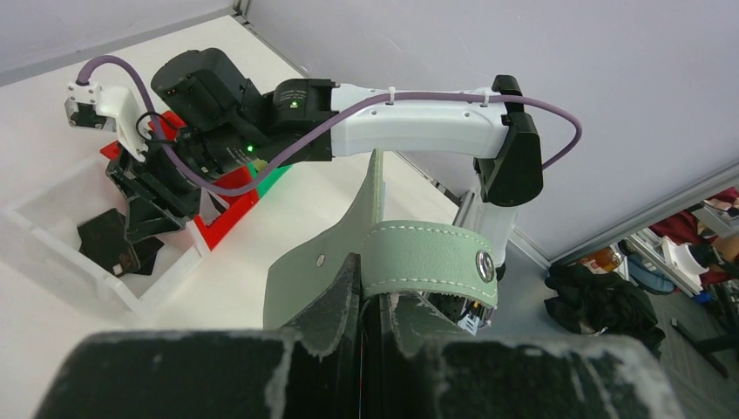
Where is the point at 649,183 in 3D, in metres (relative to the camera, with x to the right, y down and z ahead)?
(0.567, -0.056, 0.773)

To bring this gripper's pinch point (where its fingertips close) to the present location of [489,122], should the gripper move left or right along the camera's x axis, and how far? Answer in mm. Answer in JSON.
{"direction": "right", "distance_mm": 116}

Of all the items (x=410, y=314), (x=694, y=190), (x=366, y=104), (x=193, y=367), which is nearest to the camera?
(x=193, y=367)

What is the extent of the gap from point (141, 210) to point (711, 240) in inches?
65.85

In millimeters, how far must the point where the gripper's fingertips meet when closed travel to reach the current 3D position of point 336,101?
259

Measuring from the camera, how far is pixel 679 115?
68.5 cm

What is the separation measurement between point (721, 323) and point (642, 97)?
382.3 cm

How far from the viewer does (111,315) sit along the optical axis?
45.0cm

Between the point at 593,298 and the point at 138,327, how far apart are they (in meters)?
0.900

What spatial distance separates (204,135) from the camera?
0.375 metres

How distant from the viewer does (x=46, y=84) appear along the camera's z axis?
1.840 feet

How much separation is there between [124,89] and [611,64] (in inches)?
29.87

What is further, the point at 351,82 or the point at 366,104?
the point at 351,82

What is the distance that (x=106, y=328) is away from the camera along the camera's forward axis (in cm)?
44.2

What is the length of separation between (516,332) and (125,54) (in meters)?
0.915

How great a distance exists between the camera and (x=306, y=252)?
18.5 centimetres

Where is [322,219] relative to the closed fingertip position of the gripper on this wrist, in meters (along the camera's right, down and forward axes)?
(-0.094, -0.003, 0.536)

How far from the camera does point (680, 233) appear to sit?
137.2 centimetres

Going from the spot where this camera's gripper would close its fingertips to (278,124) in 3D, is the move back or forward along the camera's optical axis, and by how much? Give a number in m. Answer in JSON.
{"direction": "forward", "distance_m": 0.209}

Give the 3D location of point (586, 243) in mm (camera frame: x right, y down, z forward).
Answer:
(509, 78, 908)

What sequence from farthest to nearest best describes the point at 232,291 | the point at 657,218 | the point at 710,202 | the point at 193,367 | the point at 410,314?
the point at 710,202, the point at 657,218, the point at 232,291, the point at 410,314, the point at 193,367

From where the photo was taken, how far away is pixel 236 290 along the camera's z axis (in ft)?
1.776

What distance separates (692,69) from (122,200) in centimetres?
92.8

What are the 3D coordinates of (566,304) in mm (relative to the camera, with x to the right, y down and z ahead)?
(438, 214, 860)

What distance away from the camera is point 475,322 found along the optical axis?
0.739 metres

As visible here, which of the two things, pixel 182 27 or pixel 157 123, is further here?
pixel 182 27

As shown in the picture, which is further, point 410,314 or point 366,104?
point 366,104
